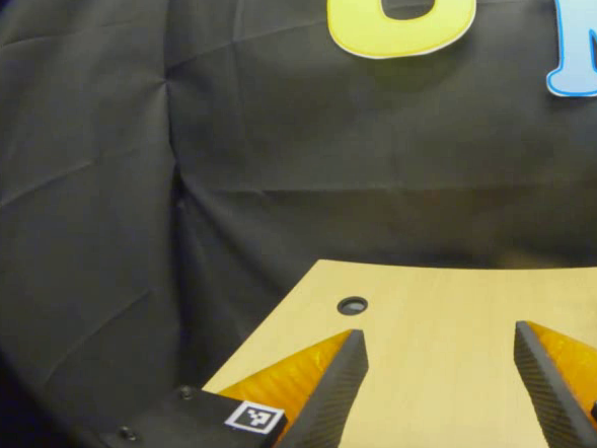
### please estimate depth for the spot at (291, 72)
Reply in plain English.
From where the picture was taken, the spot at (291, 72) is about 62.8 centimeters away.

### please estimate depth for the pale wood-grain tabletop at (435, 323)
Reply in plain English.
From where the picture was taken, the pale wood-grain tabletop at (435, 323) is about 48.6 centimeters away.

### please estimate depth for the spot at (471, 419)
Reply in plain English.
From where the picture was taken, the spot at (471, 419) is about 29.7 centimeters away.

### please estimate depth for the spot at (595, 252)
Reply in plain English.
From where the picture was taken, the spot at (595, 252) is about 46.3 centimeters away.

